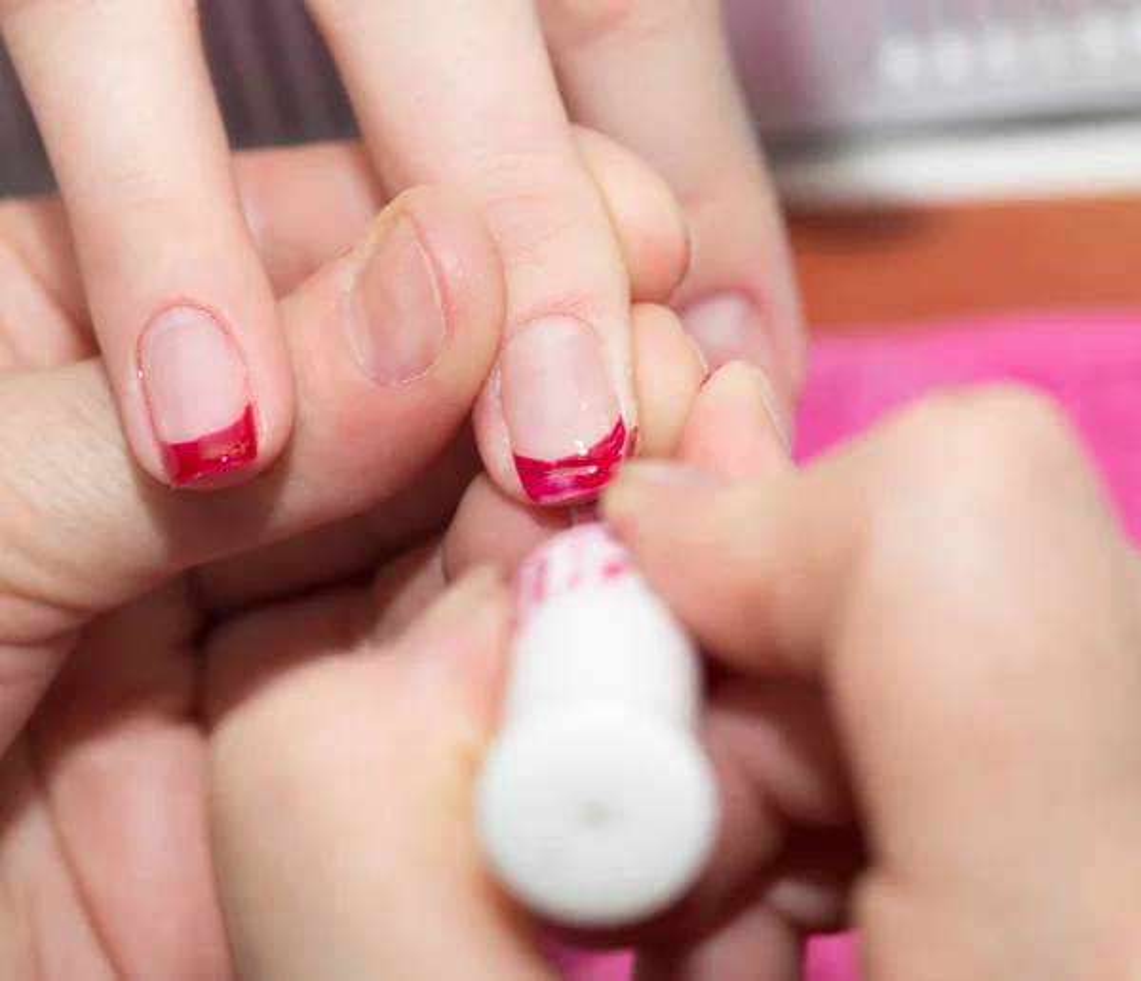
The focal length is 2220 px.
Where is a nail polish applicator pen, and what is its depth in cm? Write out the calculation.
Location: (598, 744)
Edge pixels: (590, 523), (601, 926)
Size in pixels = √((601 - 590)² + (926 - 523)²) = 403 px
True size ≈ 2.8 cm
Distance = focal length · true size / size in pixels = 2220 · 2.8 / 403 = 15.4 cm
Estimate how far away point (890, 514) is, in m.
0.151
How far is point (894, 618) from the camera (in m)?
0.149
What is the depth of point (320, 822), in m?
0.169
